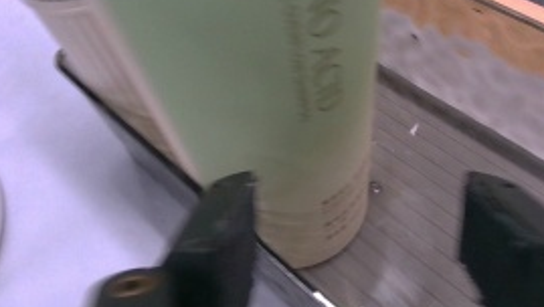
1. Please tell me the depth of the green bottle located at (x=267, y=79) as seen from the camera.
(1) 10.6 centimeters
(2) 18.6 centimeters
(3) 32.7 centimeters
(1)
2. Could you estimate how far the tray located at (x=429, y=259) is from the camera?
(1) 34.1 centimeters
(2) 20.4 centimeters
(2)
3. Any idea how far the green bottle located at (x=267, y=79) is from the tray located at (x=429, y=259)?
(1) 7.8 centimeters
(2) 2.3 centimeters
(3) 14.3 centimeters
(4) 4.3 centimeters
(3)
4. Let me know the depth of pixel (x=496, y=83).
(1) 45.4 centimeters
(2) 15.1 centimeters
(3) 21.8 centimeters
(4) 31.4 centimeters
(3)
5. Pixel (x=330, y=279) vs pixel (x=492, y=265), which is nearer the lens?
(1) pixel (x=492, y=265)
(2) pixel (x=330, y=279)
(1)
6. What's the range from the camera to pixel (x=387, y=217)?
(1) 11.5 centimeters
(2) 81.2 centimeters
(3) 42.3 centimeters
(4) 22.0 centimeters
(4)
7. How far does the camera sit from pixel (x=417, y=29)?
(1) 23.7 centimeters
(2) 11.3 centimeters
(1)
8. How far would I have to move to get from pixel (x=496, y=83) to pixel (x=417, y=29) in a straight line?
(1) 5.2 centimeters
(2) 2.8 centimeters
(3) 9.7 centimeters
(1)
